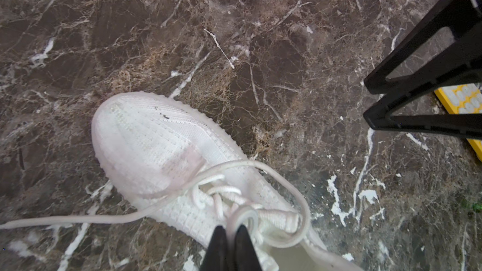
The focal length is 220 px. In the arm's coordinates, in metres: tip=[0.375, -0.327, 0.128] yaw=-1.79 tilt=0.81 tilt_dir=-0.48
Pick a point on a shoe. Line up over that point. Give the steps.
Shoe: pixel (175, 165)
Spot straight below the gripper: (200, 218)
Error right in the picture ≈ -0.020 m
Error up in the picture ≈ 0.038 m
Picture right, in the arm's axes = (cos(yaw), sin(yaw)) = (cos(-1.79), sin(-1.79)) = (-0.217, -0.976)
Picture up, in the arm's axes = (-sin(yaw), cos(yaw)) = (0.976, -0.217)
Move = error right · picture right + error up · picture up = -0.020 · (-0.217, -0.976) + 0.038 · (0.976, -0.217) = (0.041, 0.011) m
Target = tip + move = (0.375, -0.327) + (0.041, 0.011) = (0.416, -0.316) m
Length of the move = √(0.041² + 0.011²) = 0.042 m
Lined up already (within 0.02 m)? 0.042 ≥ 0.02, so no
